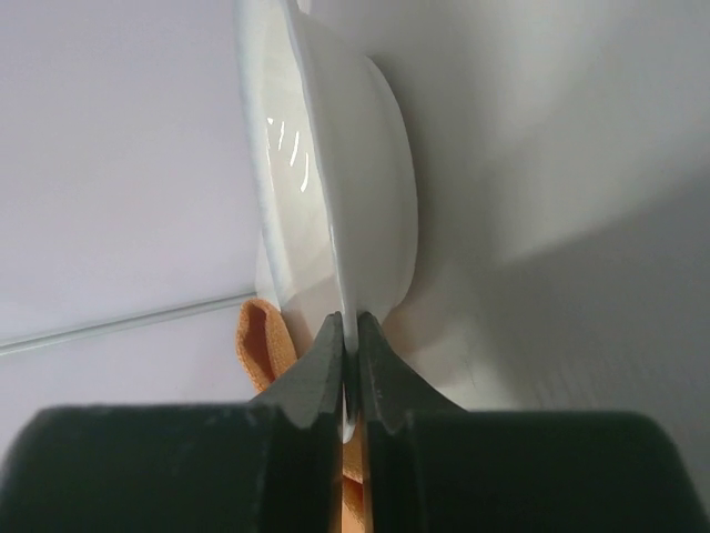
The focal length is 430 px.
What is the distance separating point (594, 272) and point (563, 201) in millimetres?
17

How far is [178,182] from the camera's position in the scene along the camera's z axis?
48.5 centimetres

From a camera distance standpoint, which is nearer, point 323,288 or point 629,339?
point 629,339

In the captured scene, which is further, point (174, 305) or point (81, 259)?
point (174, 305)

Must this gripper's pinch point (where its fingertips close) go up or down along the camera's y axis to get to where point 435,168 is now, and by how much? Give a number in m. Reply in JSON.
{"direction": "up", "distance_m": 0.053}

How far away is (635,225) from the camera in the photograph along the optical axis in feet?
0.263

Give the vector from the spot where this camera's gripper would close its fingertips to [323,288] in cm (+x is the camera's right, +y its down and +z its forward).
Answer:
(-1.6, -0.9, 8.6)

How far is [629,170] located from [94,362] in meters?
1.128

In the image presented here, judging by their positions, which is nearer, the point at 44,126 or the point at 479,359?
the point at 479,359

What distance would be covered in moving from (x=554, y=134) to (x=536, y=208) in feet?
0.059

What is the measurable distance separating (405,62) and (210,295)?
0.964 meters

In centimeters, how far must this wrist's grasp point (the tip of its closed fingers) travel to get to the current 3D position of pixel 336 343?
3.7

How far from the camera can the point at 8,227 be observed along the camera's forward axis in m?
0.487

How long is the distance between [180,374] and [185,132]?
759 mm

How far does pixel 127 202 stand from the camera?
0.501 meters

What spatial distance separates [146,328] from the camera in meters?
1.021

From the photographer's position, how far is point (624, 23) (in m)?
0.074

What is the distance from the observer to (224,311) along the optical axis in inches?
42.23

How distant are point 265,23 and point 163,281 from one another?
2.404 feet

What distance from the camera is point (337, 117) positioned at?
5.04 inches

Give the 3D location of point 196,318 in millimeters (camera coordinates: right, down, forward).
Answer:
(-389, 111, 1053)

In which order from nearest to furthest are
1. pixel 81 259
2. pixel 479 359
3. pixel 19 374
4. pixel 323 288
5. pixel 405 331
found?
pixel 479 359
pixel 405 331
pixel 323 288
pixel 81 259
pixel 19 374

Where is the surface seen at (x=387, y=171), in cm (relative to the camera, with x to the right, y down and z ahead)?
(1.1, -3.4, 14.6)

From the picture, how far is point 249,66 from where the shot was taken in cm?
21.6

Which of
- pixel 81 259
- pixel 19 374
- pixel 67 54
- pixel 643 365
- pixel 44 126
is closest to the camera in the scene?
pixel 643 365

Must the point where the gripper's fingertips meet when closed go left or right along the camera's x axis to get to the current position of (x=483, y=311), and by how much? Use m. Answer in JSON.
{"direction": "right", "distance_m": 0.042}

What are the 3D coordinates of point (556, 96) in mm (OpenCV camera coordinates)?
(42, -37, 91)
